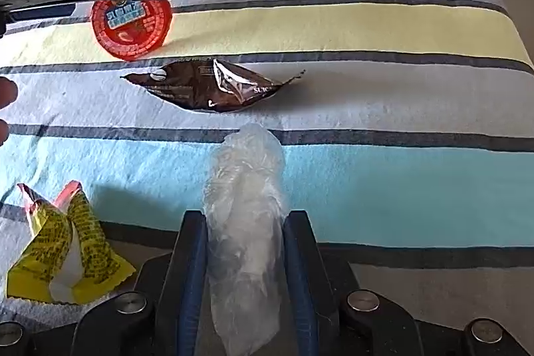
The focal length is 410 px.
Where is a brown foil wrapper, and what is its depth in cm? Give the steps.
Location: (201, 82)
Edges: (210, 111), (214, 58)
Size in the image = sqrt((214 - 210)**2 + (111 - 58)**2) = 53 px
True size ~ 2.5 cm
Depth = focal length * true size / size in the image = 410 * 2.5 / 53 = 19.3 cm
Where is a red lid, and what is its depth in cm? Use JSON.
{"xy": [131, 28], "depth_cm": 22.0}
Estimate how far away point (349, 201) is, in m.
0.149
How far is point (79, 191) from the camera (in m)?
0.165
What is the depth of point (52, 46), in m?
0.267
